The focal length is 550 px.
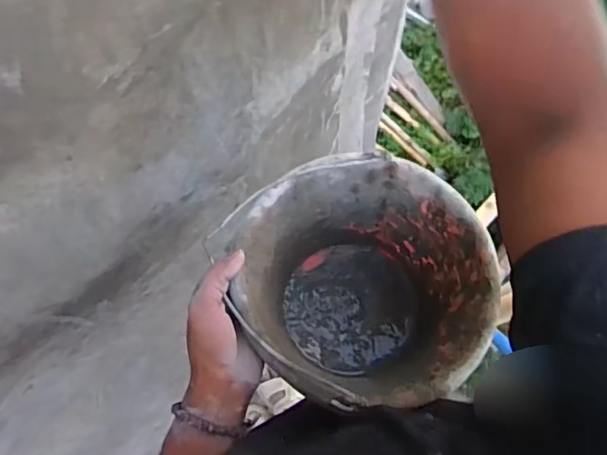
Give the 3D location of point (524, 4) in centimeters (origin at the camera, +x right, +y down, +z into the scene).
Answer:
(11.9, -12.0, 29.1)

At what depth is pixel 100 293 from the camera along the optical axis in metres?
0.594

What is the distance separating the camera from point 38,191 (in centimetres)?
41.6

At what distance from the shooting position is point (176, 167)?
53.6cm

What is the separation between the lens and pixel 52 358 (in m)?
0.613

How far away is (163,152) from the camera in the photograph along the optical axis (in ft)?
1.641

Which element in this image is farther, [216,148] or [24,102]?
[216,148]

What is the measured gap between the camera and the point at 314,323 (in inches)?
25.16

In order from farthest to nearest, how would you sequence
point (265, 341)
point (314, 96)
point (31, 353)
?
point (314, 96) > point (31, 353) > point (265, 341)

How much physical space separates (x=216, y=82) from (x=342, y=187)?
0.546 ft

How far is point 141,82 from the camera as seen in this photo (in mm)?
415

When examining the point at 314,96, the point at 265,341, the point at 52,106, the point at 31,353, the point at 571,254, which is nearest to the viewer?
the point at 571,254

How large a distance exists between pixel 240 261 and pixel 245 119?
17.1 cm

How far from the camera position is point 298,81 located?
0.618 meters

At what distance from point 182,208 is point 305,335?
0.656ft

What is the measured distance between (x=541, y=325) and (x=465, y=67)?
155mm

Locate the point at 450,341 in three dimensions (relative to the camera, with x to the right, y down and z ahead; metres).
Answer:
(0.143, 0.111, 0.530)

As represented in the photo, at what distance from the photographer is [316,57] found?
0.613m

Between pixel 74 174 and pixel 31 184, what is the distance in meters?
0.035

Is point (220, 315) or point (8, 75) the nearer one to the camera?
point (8, 75)

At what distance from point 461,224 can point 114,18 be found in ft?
1.155

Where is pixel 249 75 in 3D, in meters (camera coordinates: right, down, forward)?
(-0.052, -0.146, 0.527)

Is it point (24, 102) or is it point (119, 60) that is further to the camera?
point (119, 60)
